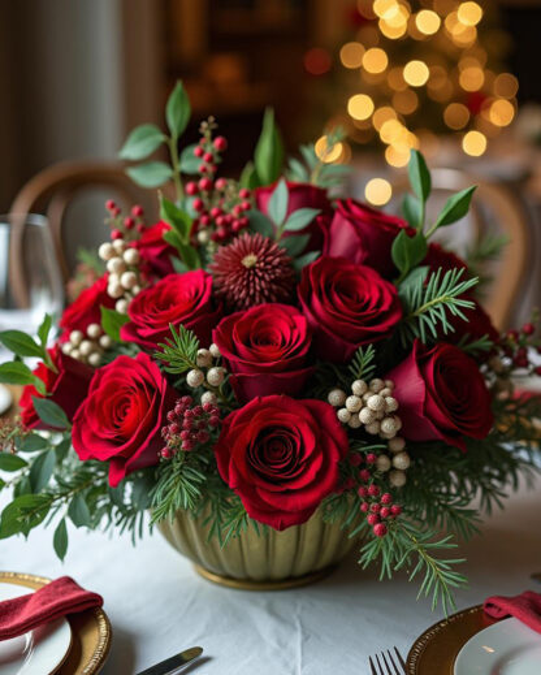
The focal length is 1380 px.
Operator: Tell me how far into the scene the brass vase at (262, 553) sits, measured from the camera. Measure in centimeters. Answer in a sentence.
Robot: The camera sees the brass vase at (262, 553) at a depth of 137.3 centimeters.
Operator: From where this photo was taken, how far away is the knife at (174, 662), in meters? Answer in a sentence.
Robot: Measured from the camera, the knife at (174, 662) is 1.291 meters away.
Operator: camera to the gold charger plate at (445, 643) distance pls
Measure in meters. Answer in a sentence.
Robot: The estimated depth of the gold charger plate at (445, 643) from the camera is 1.279 meters.
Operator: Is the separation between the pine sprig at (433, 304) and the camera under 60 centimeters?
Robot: nope
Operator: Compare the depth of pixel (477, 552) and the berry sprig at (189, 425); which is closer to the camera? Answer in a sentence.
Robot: Of pixel (477, 552) and the berry sprig at (189, 425), nearest the camera position is the berry sprig at (189, 425).
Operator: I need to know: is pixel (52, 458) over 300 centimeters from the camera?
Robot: nope
